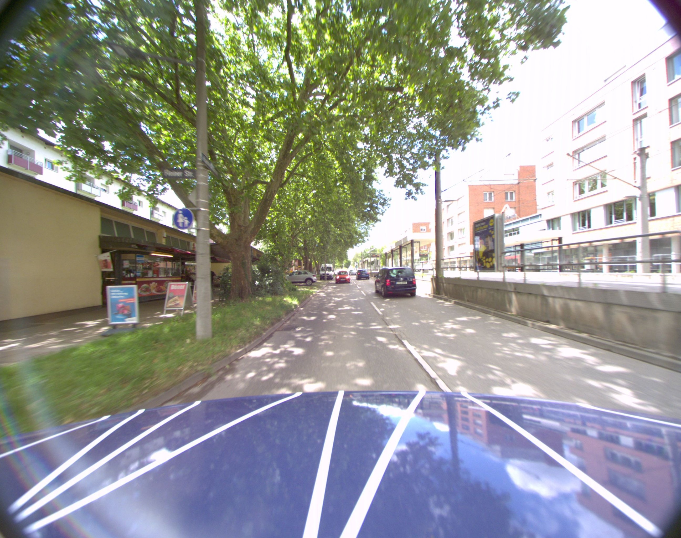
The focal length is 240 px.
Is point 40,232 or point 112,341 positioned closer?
point 112,341

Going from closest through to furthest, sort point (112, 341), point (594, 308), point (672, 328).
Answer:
point (672, 328) → point (594, 308) → point (112, 341)

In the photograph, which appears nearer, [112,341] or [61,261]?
[112,341]

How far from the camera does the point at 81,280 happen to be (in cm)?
861

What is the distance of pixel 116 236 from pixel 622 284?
76.1 ft

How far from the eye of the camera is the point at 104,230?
1003cm

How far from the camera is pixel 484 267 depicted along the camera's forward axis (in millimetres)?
8090

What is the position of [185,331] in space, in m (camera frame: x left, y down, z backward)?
(3.58, 1.38, -5.48)

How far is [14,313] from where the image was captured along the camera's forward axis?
661 cm

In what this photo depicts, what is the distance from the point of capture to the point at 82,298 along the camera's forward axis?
8.61 meters

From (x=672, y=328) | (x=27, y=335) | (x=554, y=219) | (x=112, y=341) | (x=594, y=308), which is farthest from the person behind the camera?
(x=554, y=219)

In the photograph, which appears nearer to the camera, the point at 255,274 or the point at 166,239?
the point at 255,274

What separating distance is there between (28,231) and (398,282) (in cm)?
1251

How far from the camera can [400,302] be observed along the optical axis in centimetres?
1170

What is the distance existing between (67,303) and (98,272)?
162 centimetres

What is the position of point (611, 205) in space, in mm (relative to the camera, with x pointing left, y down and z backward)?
(-21252, -5229, -18828)

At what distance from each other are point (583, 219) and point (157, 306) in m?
34.4

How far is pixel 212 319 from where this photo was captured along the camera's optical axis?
6299mm

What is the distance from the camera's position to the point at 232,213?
881cm

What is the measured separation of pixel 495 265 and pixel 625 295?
9.36 ft

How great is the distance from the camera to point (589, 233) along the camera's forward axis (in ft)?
67.0

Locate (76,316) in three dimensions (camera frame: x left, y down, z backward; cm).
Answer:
(936, 159, -842)

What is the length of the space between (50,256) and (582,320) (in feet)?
47.2
